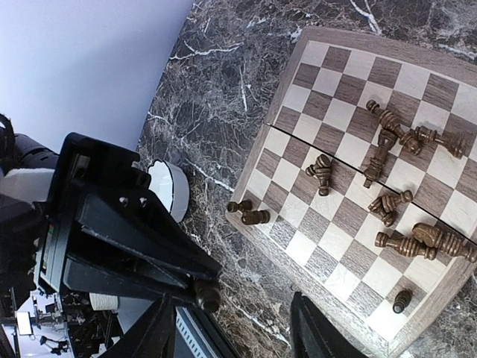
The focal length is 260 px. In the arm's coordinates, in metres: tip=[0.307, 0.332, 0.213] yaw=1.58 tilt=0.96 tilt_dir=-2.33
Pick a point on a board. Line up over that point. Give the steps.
Board: pixel (318, 238)
Spot straight below the gripper: (364, 252)
Error right in the picture ≈ -0.052 m
Error up in the picture ≈ 0.014 m
Picture right, in the arm's axes = (cos(yaw), sin(yaw)) = (cos(1.58), sin(1.58)) = (-0.009, 1.000)
Picture up, in the arm's axes = (-sin(yaw), cos(yaw)) = (-1.000, -0.009)
Move = error right × picture right + error up × picture up = -0.052 × (-0.009, 1.000) + 0.014 × (-1.000, -0.009) = (-0.014, -0.052) m
Goal = tip + move = (0.307, 0.332) + (-0.014, -0.052) = (0.293, 0.280) m
Length of the move = √((-0.014)² + (-0.052)²) = 0.054 m
Lined up already (within 0.02 m)? 0.054 ≥ 0.02, so no
